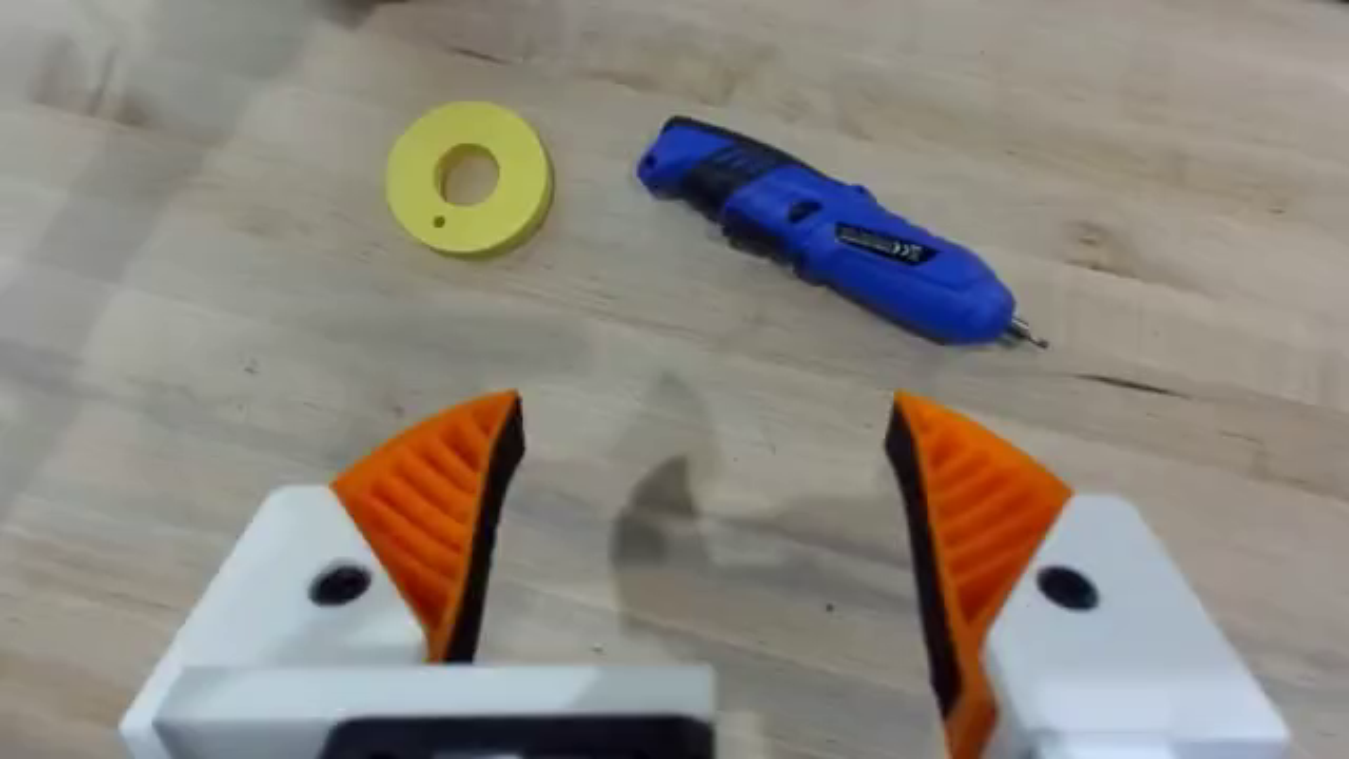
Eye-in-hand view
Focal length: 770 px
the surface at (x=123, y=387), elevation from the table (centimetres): 0.0
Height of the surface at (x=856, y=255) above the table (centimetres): 4.2
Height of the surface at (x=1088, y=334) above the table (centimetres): 0.0
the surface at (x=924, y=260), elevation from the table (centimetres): 4.5
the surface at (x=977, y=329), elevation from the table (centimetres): 3.9
